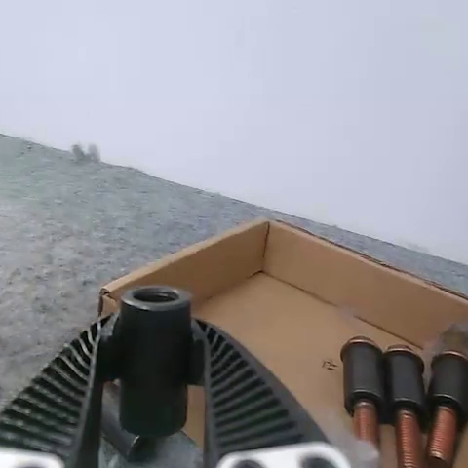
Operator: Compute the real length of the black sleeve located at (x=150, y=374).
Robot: about 41 millimeters
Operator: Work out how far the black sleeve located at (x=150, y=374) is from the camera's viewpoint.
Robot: about 117 millimeters
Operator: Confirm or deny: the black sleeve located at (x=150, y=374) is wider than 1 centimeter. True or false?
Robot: true
